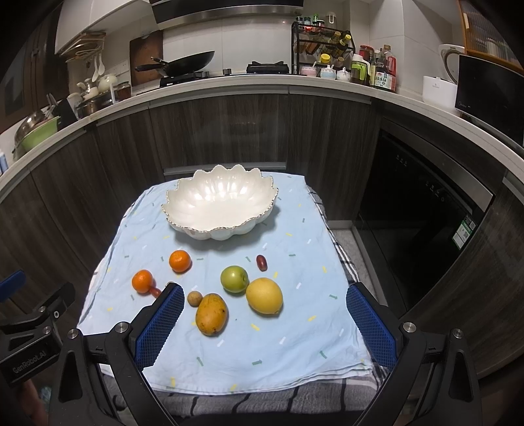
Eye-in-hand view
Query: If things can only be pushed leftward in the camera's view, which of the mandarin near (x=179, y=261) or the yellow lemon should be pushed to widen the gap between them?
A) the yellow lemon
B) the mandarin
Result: B) the mandarin
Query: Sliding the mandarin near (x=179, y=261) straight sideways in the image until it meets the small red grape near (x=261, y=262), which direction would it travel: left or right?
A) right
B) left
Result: A) right
